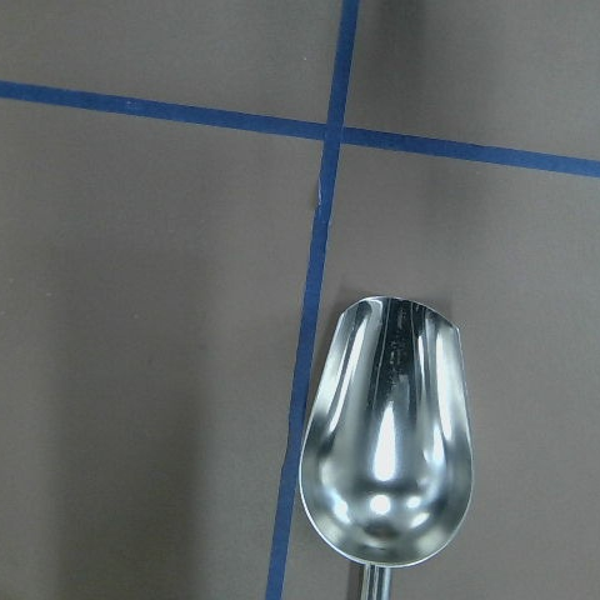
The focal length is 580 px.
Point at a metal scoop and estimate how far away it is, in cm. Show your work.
Location: (388, 453)
Opposite edges: (303, 448), (470, 448)
Apparent size = 470 - 303 = 167 px
Real size ≈ 9.9 cm
Distance = focal length · real size / apparent size = 580 · 9.9 / 167 = 34.4 cm
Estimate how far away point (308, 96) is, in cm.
34.8
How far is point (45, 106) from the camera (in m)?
0.343
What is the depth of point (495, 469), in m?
0.363
